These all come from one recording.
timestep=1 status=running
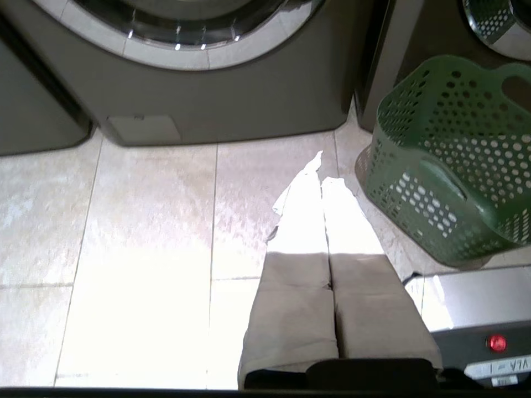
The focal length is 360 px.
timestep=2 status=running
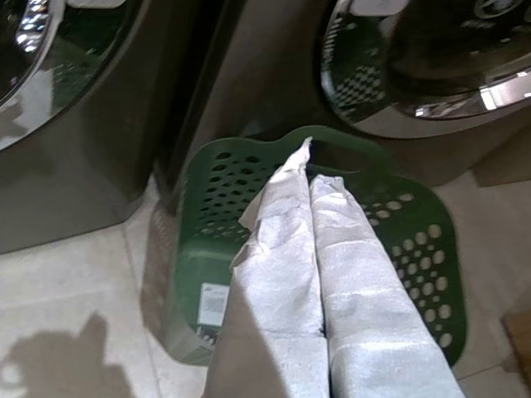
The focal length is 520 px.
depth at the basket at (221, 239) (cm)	91
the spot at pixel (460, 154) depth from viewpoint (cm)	101
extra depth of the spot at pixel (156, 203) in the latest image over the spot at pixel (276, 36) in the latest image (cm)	41
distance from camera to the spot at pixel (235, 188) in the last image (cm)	78
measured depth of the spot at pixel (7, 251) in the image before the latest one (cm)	96
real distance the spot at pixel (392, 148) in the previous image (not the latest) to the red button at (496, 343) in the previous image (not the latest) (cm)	36
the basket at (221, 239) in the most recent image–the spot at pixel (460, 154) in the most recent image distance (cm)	49
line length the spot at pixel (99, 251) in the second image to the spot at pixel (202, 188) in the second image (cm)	24
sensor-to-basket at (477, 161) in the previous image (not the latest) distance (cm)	85
